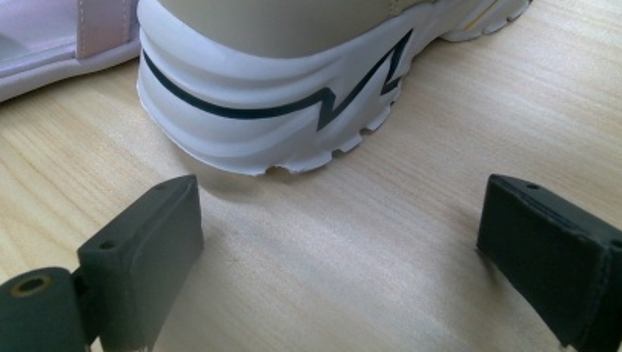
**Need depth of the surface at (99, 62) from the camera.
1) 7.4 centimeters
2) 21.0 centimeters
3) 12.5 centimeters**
3) 12.5 centimeters

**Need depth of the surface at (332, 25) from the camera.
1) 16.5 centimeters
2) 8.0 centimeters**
2) 8.0 centimeters

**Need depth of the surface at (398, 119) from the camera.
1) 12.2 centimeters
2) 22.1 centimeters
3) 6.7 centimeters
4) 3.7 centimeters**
1) 12.2 centimeters

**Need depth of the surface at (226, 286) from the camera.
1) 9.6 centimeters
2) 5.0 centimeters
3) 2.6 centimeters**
1) 9.6 centimeters

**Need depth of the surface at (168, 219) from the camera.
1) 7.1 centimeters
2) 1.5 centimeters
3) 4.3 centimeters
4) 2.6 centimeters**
1) 7.1 centimeters

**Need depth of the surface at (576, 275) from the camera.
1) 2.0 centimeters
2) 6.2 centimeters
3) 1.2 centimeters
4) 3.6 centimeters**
2) 6.2 centimeters

